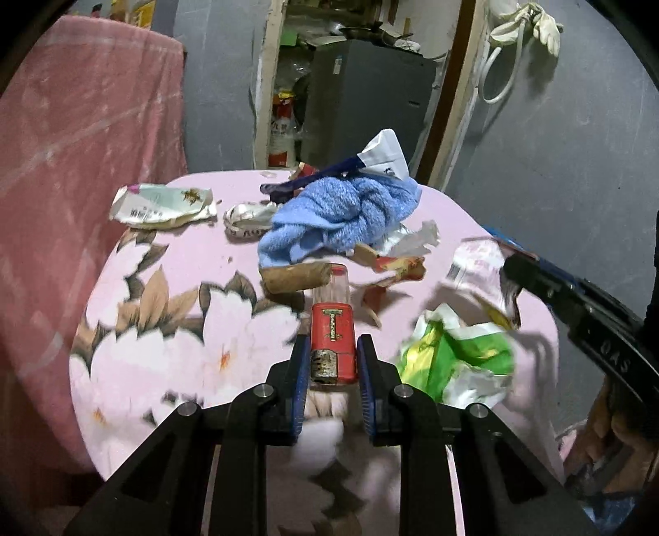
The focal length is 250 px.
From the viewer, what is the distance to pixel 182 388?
0.109 m

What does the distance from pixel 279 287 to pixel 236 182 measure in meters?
0.209

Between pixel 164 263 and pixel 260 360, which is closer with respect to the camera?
pixel 260 360

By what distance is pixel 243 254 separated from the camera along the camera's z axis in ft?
0.655

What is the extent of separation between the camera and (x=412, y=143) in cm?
117.2

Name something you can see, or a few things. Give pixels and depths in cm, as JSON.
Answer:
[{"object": "towel", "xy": [341, 215], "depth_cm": 19.4}, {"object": "wrapper", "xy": [163, 205], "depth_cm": 20.3}]

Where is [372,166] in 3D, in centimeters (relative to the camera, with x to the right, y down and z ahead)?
(3.2, -8.5, 17.9)

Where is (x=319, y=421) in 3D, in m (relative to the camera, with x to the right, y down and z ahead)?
(-0.006, 0.072, 0.112)

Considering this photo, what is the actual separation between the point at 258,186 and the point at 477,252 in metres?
0.259

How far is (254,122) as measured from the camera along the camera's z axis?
23.62 inches

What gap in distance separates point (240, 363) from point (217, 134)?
698mm

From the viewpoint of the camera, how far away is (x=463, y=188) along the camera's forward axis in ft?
3.123

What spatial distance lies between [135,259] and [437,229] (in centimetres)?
24.9

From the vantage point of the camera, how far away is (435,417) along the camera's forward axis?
65 mm

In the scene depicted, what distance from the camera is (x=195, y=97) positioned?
1.563ft

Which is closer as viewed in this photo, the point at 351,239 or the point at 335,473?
the point at 335,473

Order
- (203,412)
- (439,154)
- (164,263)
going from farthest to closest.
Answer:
(439,154) → (164,263) → (203,412)

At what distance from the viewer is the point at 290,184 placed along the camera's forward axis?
21.6 centimetres
